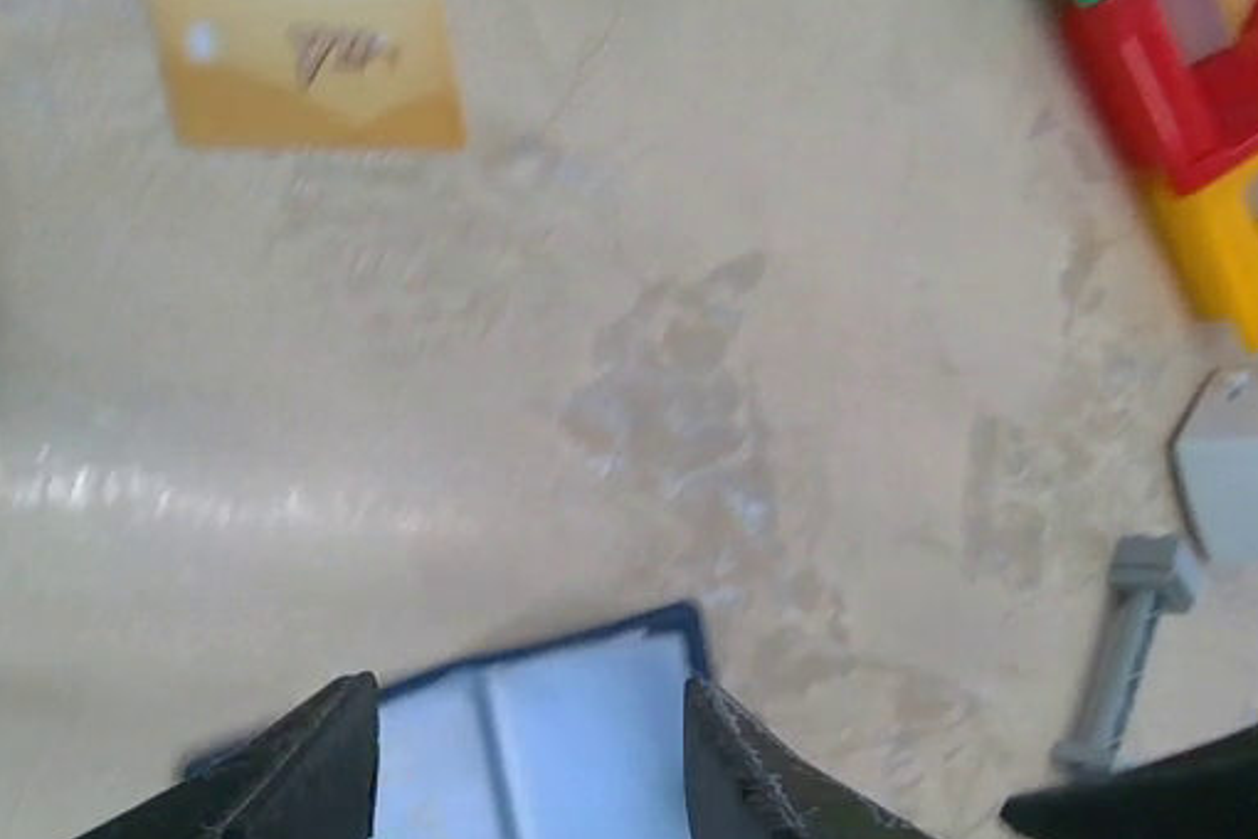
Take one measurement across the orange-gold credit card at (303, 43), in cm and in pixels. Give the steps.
Real size: about 8.3 cm
Edges: (157, 42), (448, 45)
Size in pixels = sqrt((448 - 157)^2 + (45 - 42)^2) = 291 px
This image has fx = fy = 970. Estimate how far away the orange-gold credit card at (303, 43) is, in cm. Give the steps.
Distance = focal length * real size / size in pixels = 970 * 8.3 / 291 = 27.7 cm
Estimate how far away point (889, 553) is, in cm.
40.7
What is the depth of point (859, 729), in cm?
39.5
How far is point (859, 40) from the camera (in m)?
0.398
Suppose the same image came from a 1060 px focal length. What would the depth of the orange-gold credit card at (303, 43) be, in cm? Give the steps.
Distance = focal length * real size / size in pixels = 1060 * 8.3 / 291 = 30.2 cm
